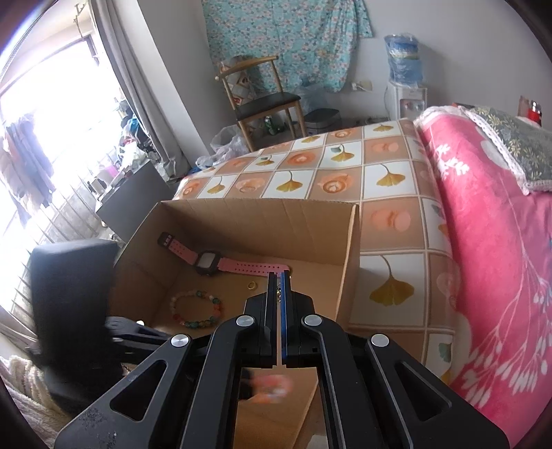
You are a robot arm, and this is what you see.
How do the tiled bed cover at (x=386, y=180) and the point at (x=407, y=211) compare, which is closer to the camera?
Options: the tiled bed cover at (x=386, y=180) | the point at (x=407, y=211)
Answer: the point at (x=407, y=211)
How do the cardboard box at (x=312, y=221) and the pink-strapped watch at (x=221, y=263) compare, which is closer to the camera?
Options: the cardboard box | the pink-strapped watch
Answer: the cardboard box
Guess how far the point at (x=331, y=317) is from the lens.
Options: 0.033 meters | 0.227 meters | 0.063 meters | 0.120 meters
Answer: 0.227 meters
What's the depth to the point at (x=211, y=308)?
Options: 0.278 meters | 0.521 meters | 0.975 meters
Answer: 0.278 meters
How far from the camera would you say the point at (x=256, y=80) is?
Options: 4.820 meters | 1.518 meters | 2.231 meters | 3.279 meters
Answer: 1.518 meters
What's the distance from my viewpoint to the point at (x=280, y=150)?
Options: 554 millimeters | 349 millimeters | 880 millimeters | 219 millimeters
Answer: 554 millimeters
